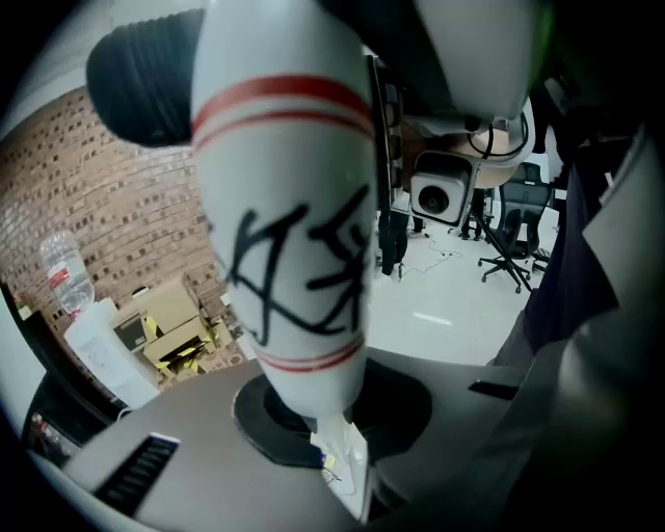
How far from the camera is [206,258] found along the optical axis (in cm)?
104.4

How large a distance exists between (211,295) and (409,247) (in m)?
2.742

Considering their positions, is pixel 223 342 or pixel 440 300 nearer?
pixel 223 342

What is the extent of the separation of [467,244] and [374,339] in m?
2.401

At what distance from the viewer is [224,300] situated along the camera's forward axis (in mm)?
1184

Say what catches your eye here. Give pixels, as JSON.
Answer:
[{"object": "thick white handle", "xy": [285, 208]}]

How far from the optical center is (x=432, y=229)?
314.7 centimetres

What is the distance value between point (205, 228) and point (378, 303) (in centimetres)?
160.4

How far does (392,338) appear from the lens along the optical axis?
102.5 cm

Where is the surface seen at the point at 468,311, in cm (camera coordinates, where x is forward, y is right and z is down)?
(100.8, 117.4, 42.9)

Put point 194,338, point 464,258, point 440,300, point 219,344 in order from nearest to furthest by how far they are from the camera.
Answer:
1. point 194,338
2. point 219,344
3. point 440,300
4. point 464,258

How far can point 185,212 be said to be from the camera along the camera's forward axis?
2.894ft

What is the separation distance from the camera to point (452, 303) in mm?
1142

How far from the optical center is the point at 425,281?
1.544 metres

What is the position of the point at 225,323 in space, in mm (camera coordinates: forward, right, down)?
(1198, -894, 571)

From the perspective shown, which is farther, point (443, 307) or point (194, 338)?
point (443, 307)

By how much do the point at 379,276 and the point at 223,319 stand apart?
1.616 meters

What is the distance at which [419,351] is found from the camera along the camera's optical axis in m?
0.862
